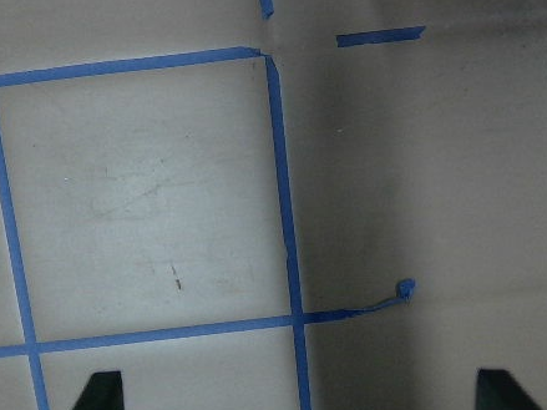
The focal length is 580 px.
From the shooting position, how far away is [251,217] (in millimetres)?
505

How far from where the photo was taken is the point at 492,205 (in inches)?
20.08

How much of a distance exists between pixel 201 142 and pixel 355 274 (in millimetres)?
179

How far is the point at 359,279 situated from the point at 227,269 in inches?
4.62

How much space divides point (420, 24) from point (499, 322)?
0.274 m

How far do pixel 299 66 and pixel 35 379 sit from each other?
367 millimetres

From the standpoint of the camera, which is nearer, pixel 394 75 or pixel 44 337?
pixel 394 75

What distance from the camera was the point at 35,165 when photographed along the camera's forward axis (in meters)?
0.487

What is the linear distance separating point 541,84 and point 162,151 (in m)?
0.326

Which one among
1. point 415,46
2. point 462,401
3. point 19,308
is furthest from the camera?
point 462,401

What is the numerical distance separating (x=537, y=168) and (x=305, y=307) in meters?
0.235

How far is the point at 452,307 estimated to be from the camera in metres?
0.529

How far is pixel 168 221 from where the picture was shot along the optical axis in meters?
0.502

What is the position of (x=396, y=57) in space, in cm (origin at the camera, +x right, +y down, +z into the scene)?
(10.3, -12.3, 48.0)

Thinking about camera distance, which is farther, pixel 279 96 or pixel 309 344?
pixel 309 344

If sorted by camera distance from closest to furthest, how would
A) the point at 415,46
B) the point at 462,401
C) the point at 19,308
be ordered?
the point at 415,46 < the point at 19,308 < the point at 462,401

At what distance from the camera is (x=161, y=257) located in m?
0.509

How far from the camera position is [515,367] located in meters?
0.544

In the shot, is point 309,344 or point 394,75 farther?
point 309,344

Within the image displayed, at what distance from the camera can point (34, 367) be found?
527 mm

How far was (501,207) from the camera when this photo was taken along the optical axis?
51.1 cm

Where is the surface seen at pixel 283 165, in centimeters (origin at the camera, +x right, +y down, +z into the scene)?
(0.8, -3.4, 49.6)

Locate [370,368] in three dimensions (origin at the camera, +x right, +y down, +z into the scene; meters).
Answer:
(0.088, 0.148, 0.539)
